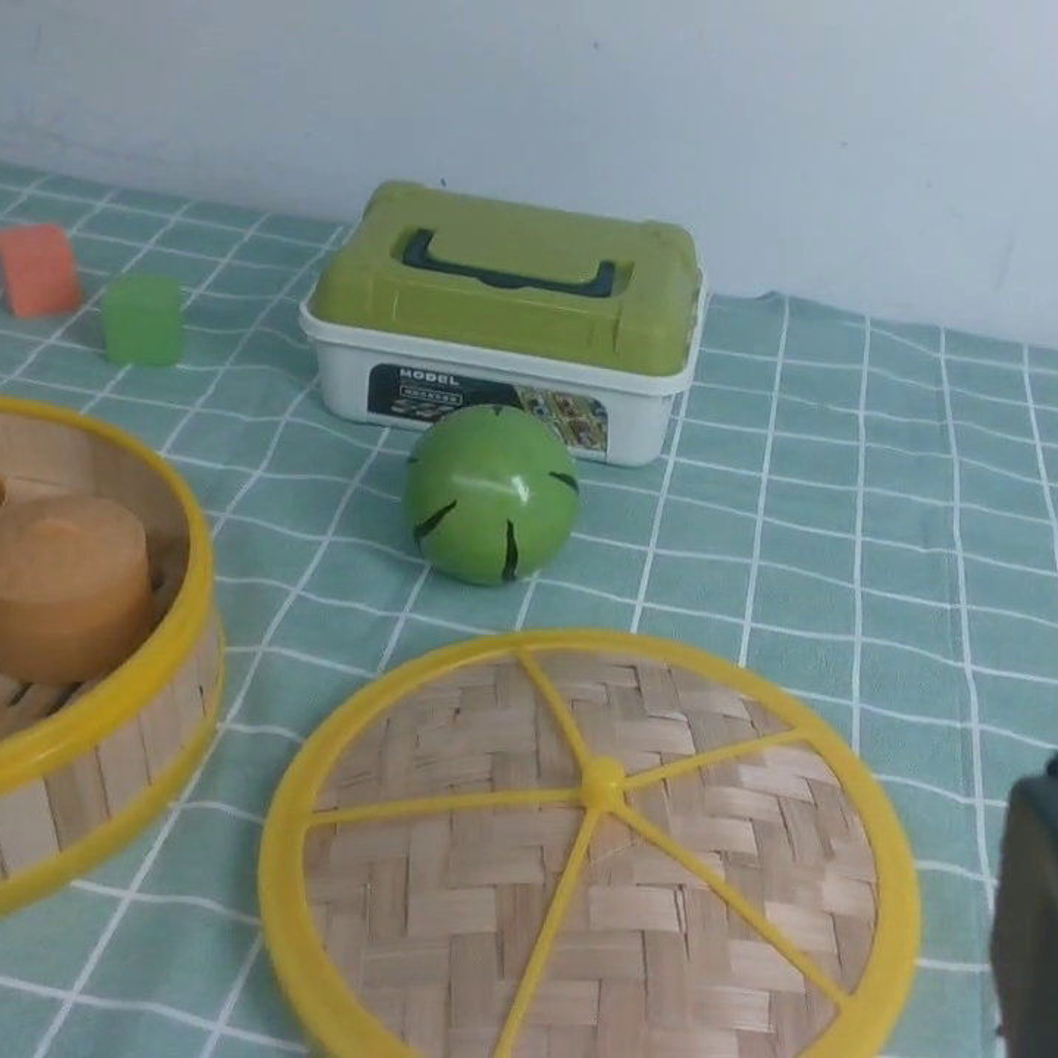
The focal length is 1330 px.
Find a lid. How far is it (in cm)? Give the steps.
Pixel: (466, 269)
Edges: (343, 247), (697, 306)
Size in pixels = √((697 - 343)² + (306 - 247)²) = 359 px
Real size ≈ 17.4 cm
Distance = focal length × real size / size in pixels = 1330 × 17.4 / 359 = 64.5 cm
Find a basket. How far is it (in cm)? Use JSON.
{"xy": [16, 781], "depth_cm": 41.1}
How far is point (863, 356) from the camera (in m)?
0.78
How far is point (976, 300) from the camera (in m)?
0.80
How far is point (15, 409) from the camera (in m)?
0.55
